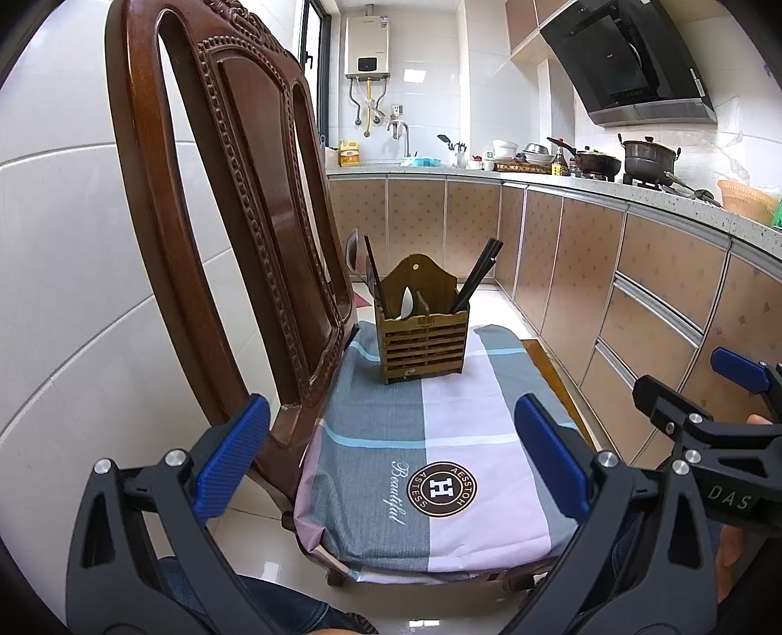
| the wooden utensil holder width (real) | 14.6 cm |
| Euclidean distance the wooden utensil holder located at x=419, y=345 to the thin black utensil located at x=379, y=296 | 10.2 cm |
